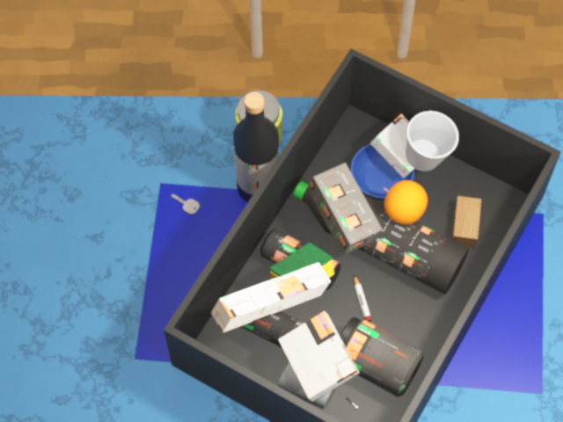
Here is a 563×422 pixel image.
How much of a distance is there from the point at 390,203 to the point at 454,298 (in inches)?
8.33

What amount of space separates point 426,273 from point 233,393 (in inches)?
14.89

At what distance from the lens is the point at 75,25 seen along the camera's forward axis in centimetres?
355.7

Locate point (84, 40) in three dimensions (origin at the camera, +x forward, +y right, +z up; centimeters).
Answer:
(353.7, -52.0, 45.0)

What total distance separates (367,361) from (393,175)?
387mm

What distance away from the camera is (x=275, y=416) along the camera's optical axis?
2154 millimetres

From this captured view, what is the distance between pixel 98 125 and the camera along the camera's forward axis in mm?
2442

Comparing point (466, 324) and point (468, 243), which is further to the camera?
point (468, 243)

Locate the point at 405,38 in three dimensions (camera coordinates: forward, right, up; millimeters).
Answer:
(3421, 318, 442)

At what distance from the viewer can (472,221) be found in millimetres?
2305

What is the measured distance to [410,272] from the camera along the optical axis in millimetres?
2255

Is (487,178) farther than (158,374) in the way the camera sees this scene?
Yes

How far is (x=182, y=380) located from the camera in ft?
7.320

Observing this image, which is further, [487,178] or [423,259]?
[487,178]

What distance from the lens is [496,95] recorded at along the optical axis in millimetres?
3459

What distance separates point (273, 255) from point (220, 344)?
6.90 inches

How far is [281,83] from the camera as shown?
3478mm
